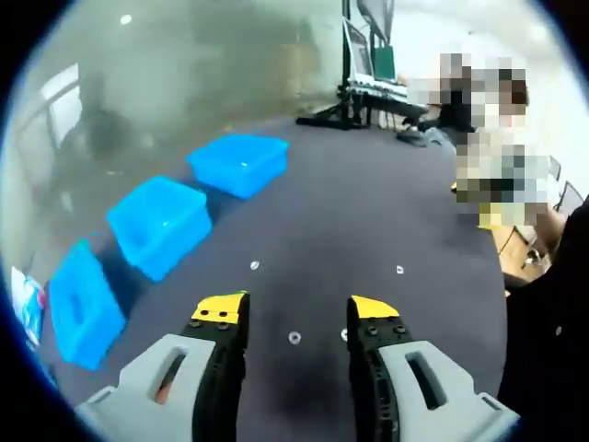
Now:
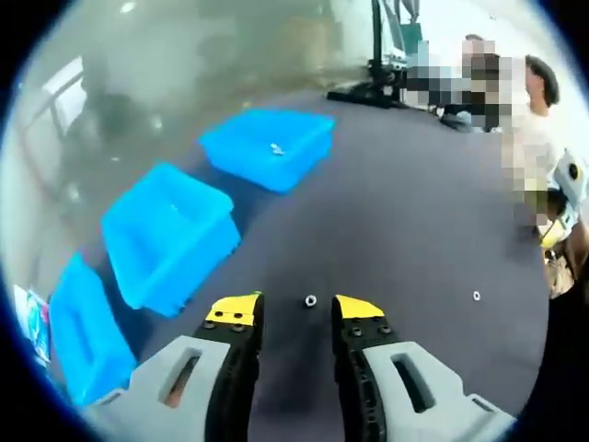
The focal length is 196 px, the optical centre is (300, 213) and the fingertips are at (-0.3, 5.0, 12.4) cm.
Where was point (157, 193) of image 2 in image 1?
[151, 197]
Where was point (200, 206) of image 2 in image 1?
[184, 204]
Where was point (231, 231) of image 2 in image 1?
[204, 220]
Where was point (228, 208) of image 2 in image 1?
[204, 202]
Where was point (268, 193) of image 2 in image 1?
[235, 198]
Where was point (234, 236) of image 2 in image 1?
[206, 224]
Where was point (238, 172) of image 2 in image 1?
[215, 183]
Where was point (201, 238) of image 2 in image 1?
[183, 221]
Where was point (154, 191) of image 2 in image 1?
[148, 196]
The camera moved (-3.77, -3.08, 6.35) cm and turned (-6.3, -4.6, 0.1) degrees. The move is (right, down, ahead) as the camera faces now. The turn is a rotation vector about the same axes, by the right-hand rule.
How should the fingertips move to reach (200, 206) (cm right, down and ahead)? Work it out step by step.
In image 1: (184, 204)
Lens distortion: noticeable, but triangulation still works here
With the camera's turn undone = (184, 204) rotated by (6.3, 4.6, -0.1) degrees = (203, 183)
Parallax in y = 183 − 206 = -23 px
Pixels from centre = 183 − 213 = -30 px
Depth = (focal length × move down − pixels from centre × move ahead) / parallax = (196 × (-3.08) − (-30) × 6.35) / (-23) = (-603.68 − (-190.5)) / (-23) = -413.18 / (-23) = 18.0 cm
Right of the camera ≈ -10.2 cm
Down from the camera ≈ -0.7 cm
Offset = (right, down, depth) − fingertips = (-10.2, -0.7, 18.0) − (-0.3, 5.0, 12.4) = (-9.9, -5.7, 5.6) cm
If I closed now, would that point be between the fingertips? no
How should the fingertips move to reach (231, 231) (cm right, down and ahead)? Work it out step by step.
In image 1: (204, 220)
Lens distortion: small
With the camera's turn undone = (204, 220) rotated by (6.3, 4.6, -0.1) degrees = (223, 199)
Parallax in y = 199 − 231 = -32 px
Pixels from centre = 199 − 213 = -14 px
Depth = (focal length × move down − pixels from centre × move ahead) / parallax = (196 × (-3.08) − (-14) × 6.35) / (-32) = (-603.68 − (-88.9)) / (-32) = -514.78 / (-32) = 16.1 cm
Right of the camera ≈ -6.0 cm
Down from the camera ≈ 1.5 cm
Offset = (right, down, depth) − fingertips = (-6.0, 1.5, 16.1) − (-0.3, 5.0, 12.4) = (-5.7, -3.5, 3.7) cm
If I closed now, would that point be between the fingertips? no
